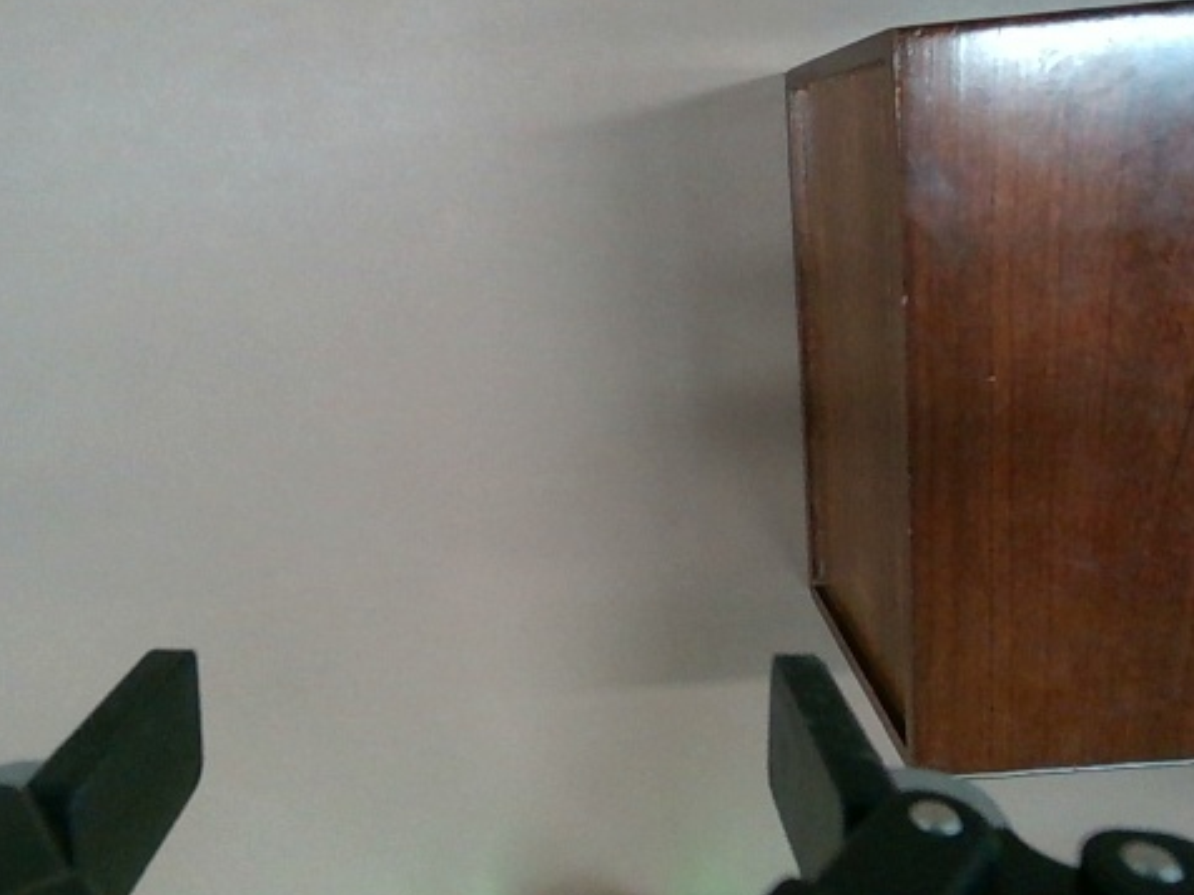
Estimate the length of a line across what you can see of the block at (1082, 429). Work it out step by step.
Real size: about 33.7 cm
Edges: (1061, 14), (1099, 763)
Size in the image = sqrt((1099 - 1061)^2 + (763 - 14)^2) = 750 px
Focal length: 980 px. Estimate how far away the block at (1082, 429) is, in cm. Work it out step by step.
Distance = focal length * real size / size in the image = 980 * 33.7 / 750 = 44.0 cm
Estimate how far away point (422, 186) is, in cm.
62.2
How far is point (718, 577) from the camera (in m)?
0.661
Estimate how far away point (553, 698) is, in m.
0.681
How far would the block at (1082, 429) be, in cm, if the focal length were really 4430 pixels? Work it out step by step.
Distance = focal length * real size / size in the image = 4430 * 33.7 / 750 = 199.1 cm
